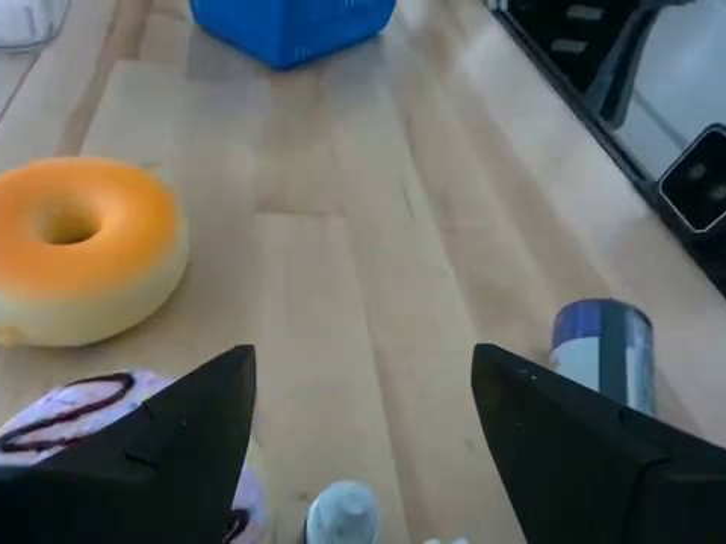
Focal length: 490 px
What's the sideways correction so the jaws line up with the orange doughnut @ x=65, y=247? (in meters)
0.098 left
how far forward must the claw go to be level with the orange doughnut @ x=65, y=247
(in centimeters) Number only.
6.2
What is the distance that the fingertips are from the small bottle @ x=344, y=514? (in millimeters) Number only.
33
